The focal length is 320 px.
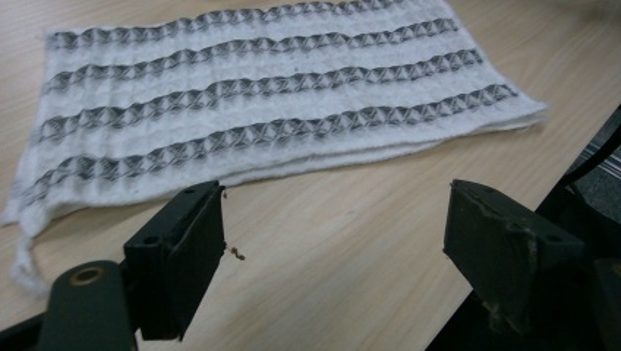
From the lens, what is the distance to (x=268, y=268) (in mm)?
129

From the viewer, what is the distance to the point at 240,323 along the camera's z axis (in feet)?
0.383

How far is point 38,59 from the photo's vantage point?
0.625 feet

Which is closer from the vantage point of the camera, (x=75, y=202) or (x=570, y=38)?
(x=75, y=202)

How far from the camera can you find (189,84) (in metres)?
0.178

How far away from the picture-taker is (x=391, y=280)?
130 mm

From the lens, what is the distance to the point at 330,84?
0.186 metres

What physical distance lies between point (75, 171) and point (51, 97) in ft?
0.206

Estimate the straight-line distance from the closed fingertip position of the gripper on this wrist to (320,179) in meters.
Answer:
0.043

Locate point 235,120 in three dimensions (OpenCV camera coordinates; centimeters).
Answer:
(-3.9, -2.9, 16.5)

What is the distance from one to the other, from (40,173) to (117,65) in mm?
80

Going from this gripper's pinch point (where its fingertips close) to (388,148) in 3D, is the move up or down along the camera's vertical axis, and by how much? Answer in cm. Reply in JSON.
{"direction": "up", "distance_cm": 2.2}

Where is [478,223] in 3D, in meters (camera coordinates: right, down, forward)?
(0.042, 0.012, 0.080)

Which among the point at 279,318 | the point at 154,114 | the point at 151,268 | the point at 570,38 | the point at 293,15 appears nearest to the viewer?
the point at 151,268

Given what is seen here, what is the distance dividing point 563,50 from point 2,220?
352mm

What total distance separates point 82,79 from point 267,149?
12.1cm

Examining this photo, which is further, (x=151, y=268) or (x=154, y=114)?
(x=154, y=114)

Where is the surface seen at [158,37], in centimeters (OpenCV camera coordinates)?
(-9.7, -8.9, 20.2)

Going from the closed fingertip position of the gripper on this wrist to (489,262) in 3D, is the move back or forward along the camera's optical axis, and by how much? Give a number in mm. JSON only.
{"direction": "back", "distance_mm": 38}

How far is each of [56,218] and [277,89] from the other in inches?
4.77

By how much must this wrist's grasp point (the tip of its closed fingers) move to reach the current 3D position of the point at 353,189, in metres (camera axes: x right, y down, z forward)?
(0.011, -0.001, 0.040)

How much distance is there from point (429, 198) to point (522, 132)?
0.082 meters

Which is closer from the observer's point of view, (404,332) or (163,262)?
(163,262)

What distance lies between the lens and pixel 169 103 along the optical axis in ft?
0.559

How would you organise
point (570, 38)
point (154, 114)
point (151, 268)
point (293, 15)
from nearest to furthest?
point (151, 268) → point (154, 114) → point (293, 15) → point (570, 38)

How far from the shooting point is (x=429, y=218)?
5.82 inches

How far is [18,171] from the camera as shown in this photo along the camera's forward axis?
0.477 feet
